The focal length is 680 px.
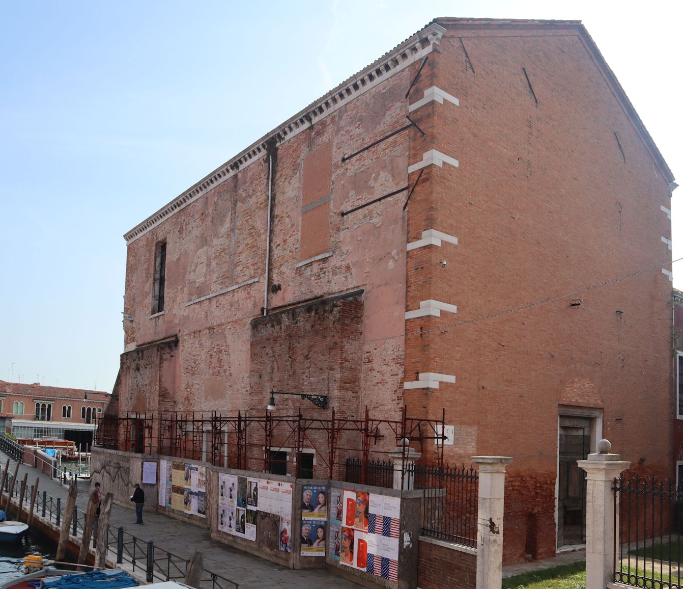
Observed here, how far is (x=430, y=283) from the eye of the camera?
46.2 feet

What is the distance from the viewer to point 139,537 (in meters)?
17.0

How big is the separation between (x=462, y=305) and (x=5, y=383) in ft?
185

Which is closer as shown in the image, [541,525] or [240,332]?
[541,525]

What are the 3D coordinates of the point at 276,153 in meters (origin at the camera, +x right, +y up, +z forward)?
(-1.95, 4.22, 20.30)

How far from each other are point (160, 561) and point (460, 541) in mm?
6544

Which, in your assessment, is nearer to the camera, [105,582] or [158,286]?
[105,582]

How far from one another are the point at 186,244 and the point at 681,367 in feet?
56.9

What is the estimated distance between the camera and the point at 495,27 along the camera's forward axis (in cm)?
1611

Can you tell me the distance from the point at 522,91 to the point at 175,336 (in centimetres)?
1506

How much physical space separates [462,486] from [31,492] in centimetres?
1657

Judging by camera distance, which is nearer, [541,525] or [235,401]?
[541,525]

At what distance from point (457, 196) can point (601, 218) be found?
18.8 ft

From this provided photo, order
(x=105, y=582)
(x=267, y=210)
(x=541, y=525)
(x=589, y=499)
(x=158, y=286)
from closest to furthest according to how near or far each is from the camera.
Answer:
(x=589, y=499), (x=105, y=582), (x=541, y=525), (x=267, y=210), (x=158, y=286)

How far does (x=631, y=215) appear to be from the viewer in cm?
1946

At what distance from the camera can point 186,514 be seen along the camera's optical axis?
63.7ft

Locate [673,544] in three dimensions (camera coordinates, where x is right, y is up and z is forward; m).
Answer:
(8.31, -6.25, 16.98)

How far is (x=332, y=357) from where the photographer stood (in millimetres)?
15485

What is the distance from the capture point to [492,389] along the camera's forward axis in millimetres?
14870

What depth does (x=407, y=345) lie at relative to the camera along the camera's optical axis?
47.2 ft

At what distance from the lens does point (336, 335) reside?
15.5 m

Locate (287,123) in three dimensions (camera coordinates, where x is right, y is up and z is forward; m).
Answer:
(-1.56, 4.91, 19.46)

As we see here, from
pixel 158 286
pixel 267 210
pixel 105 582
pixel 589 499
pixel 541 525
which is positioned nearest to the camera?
pixel 589 499
